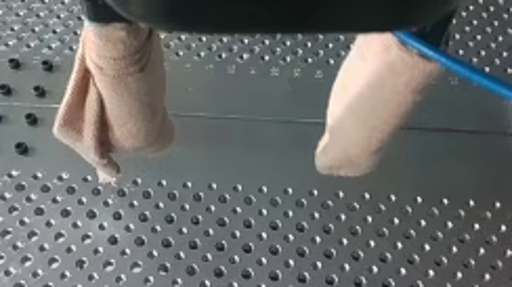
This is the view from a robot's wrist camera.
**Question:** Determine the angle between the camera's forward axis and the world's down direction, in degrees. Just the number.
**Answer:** 34

